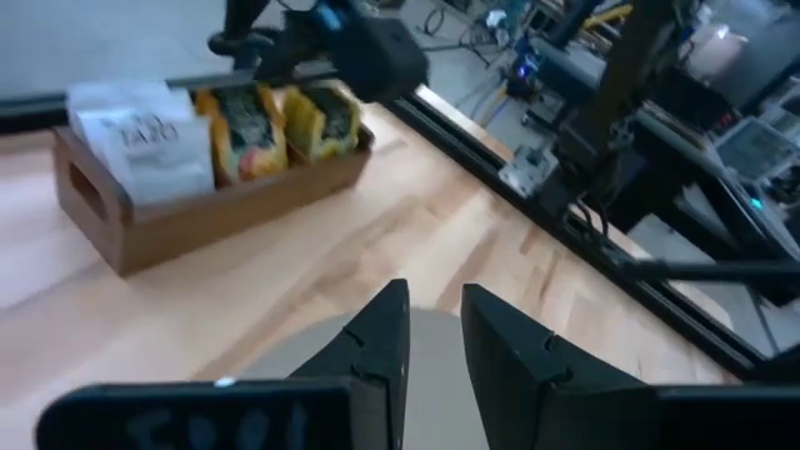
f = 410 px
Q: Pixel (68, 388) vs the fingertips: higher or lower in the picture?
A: Pixel (68, 388) is lower in the picture.
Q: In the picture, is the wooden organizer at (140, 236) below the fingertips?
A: No.
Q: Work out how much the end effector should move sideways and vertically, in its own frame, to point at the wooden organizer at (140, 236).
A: The gripper should go 17.5 cm left and 3.6 cm down.
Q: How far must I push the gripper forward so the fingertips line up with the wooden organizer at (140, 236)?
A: Around 13.7 cm forward.
